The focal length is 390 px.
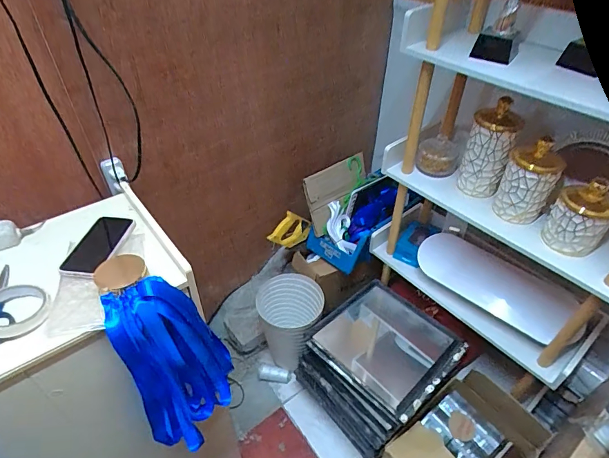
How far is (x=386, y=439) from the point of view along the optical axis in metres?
1.036

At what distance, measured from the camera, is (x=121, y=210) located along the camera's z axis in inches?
30.44

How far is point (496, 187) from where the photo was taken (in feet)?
3.060

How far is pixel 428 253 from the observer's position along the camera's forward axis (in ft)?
3.807

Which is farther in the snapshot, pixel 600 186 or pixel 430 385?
pixel 430 385

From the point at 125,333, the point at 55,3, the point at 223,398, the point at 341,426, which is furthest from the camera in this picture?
the point at 341,426

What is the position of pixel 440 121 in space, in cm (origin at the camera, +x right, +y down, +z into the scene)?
(42.1, -33.2, 118.5)

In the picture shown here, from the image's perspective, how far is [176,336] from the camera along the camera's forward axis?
2.057ft

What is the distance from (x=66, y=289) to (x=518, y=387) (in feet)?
3.610

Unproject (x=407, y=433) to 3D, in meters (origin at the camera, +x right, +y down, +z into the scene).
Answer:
(0.286, 0.568, 1.071)

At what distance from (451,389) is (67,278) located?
1.075 meters

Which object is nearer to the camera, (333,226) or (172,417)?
(172,417)

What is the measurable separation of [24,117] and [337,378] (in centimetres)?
95.7

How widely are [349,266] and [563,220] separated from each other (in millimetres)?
659

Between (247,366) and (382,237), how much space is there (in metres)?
0.709

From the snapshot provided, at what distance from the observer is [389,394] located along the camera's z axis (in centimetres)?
151.0

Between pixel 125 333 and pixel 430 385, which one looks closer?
pixel 125 333

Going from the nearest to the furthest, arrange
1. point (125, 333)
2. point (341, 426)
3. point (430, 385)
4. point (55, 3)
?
point (55, 3) → point (125, 333) → point (430, 385) → point (341, 426)

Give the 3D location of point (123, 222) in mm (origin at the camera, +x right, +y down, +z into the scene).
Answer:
(-346, -13, 744)

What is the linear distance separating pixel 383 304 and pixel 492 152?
663 millimetres

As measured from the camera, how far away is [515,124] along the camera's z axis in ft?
2.796

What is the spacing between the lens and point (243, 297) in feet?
4.957

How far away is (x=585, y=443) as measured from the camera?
70.9 centimetres
